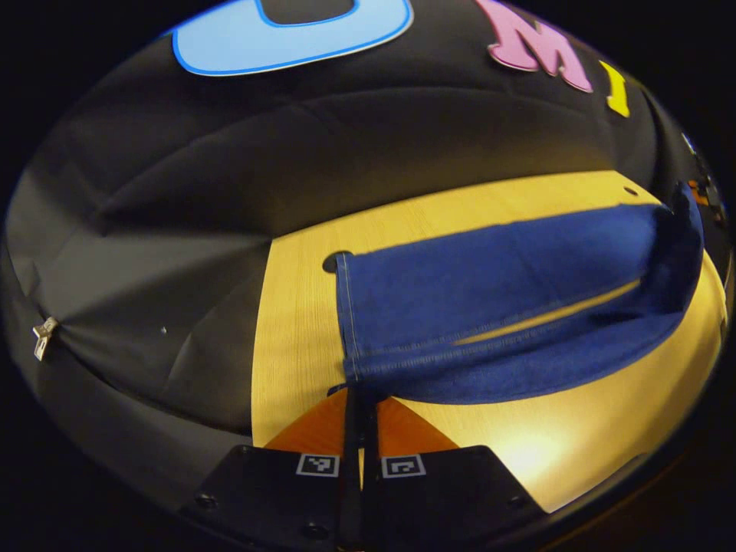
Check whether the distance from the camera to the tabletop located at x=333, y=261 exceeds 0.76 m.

No.

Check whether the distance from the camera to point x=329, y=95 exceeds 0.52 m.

No.

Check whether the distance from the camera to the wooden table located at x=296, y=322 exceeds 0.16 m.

Yes.

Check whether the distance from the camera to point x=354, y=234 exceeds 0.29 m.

Yes.

